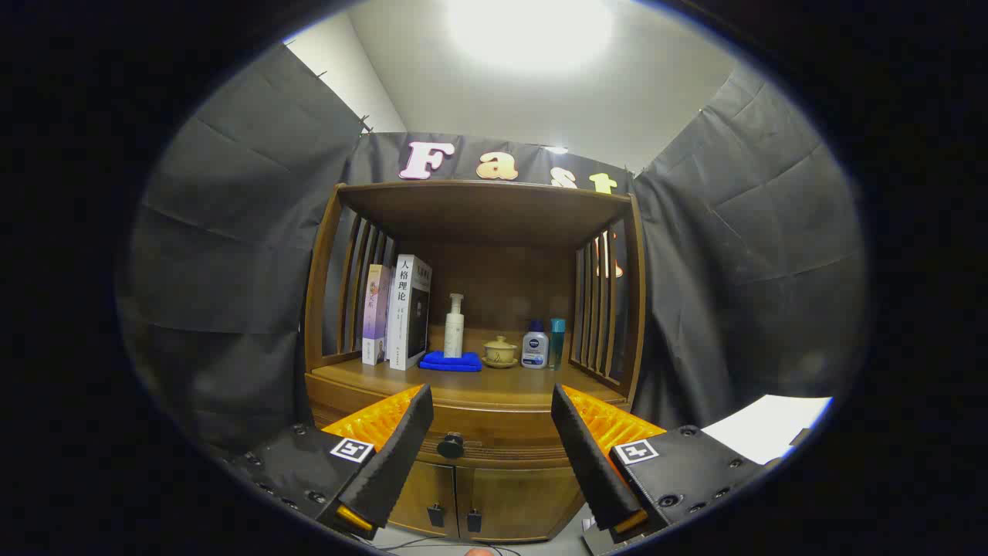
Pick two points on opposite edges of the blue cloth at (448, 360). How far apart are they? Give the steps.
Physical span ≈ 12.7 cm
Opposite edges: (421, 359), (480, 362)
Span in pixels = sqrt((480 - 421)^2 + (362 - 359)^2) = 59 px
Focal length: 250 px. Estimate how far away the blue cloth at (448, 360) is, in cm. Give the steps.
Distance from the camera = focal length * physical span / span in pixels = 250 * 12.7 / 59 = 53.8 cm
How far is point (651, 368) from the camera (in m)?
0.970
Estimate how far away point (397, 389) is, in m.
0.347
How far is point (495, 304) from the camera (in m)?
0.696
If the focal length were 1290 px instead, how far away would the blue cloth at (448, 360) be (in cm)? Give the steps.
Distance from the camera = focal length * physical span / span in pixels = 1290 * 12.7 / 59 = 277.7 cm
